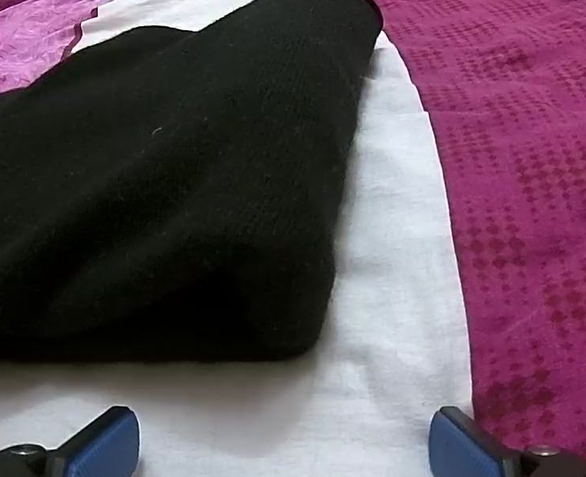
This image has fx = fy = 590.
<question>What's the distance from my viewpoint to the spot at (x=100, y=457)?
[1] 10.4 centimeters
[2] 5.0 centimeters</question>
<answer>1</answer>
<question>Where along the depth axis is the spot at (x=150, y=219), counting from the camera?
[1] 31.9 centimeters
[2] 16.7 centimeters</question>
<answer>2</answer>
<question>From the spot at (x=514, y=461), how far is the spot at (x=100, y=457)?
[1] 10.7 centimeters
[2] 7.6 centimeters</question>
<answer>2</answer>
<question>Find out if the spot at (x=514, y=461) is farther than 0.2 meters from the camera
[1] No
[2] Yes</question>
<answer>1</answer>
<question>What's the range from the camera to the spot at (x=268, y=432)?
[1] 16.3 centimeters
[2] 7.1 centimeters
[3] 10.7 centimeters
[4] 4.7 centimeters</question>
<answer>1</answer>
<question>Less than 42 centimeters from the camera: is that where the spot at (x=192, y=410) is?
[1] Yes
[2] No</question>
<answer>1</answer>
